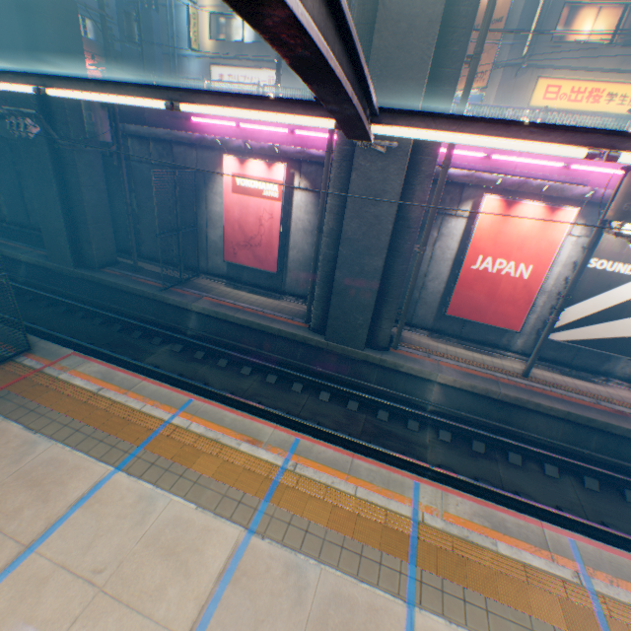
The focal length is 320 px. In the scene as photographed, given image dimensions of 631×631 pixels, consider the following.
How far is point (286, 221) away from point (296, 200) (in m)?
0.97

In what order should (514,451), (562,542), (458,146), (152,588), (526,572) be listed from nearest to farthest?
(152,588), (526,572), (562,542), (514,451), (458,146)

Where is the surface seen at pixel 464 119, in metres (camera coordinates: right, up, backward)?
(1.51, 1.98, -3.19)

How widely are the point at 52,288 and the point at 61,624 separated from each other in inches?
608

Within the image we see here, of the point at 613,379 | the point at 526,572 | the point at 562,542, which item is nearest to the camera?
the point at 526,572

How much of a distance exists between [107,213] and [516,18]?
2305cm

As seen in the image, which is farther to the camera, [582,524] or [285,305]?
[285,305]

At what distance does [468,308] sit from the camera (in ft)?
38.6

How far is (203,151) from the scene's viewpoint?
13.4 m

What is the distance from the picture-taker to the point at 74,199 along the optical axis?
13672 mm

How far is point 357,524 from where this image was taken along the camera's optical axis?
6020 mm

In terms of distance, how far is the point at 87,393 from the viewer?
805 cm

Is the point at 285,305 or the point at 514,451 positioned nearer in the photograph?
the point at 514,451

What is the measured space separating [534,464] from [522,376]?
310 cm

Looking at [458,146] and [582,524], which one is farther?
[458,146]

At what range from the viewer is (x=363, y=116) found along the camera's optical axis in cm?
284

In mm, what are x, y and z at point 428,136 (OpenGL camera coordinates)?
(1183, 1875, -3307)

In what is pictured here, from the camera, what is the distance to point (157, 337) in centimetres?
1257

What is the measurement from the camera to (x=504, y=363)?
12055 mm

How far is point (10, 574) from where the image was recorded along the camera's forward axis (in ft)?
15.5

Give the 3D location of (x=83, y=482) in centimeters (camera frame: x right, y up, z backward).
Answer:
(-445, -320, -605)

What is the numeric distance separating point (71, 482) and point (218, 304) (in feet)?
27.4

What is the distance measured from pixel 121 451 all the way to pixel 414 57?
1146cm
